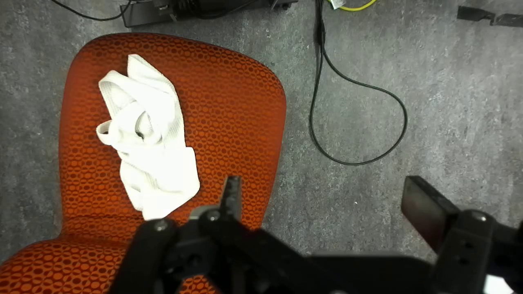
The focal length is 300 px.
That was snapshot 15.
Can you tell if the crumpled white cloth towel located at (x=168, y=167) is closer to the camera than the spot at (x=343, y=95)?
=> yes
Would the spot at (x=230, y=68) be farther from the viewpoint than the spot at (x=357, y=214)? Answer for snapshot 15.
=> no
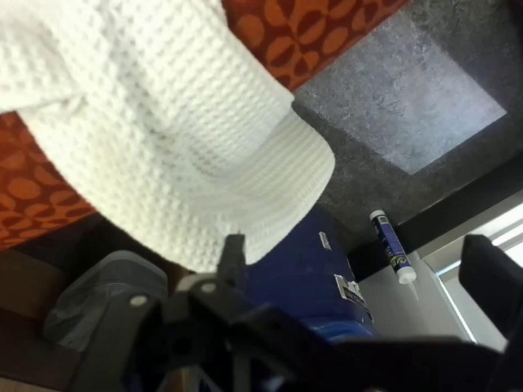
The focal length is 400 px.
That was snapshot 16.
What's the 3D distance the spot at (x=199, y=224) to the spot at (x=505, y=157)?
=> around 167 centimetres
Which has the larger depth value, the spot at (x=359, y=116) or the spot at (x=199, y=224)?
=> the spot at (x=359, y=116)
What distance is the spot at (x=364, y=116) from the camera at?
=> around 134 centimetres
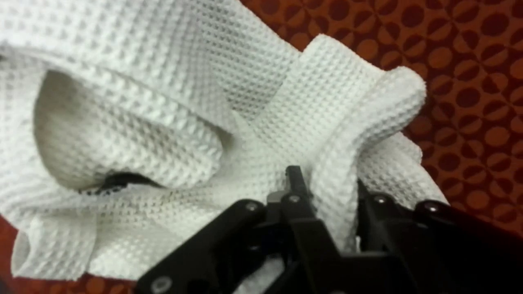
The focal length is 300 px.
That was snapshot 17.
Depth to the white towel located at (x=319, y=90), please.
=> around 18 centimetres
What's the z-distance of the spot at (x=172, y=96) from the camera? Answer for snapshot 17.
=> around 13 centimetres
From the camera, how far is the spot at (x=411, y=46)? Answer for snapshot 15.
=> around 123 centimetres
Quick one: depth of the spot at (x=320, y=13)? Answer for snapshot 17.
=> around 18 centimetres
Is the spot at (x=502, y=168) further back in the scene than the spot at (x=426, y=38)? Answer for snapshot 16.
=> yes
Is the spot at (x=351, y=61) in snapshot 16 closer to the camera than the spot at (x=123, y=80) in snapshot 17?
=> no
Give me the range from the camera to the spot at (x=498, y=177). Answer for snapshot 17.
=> around 19 centimetres
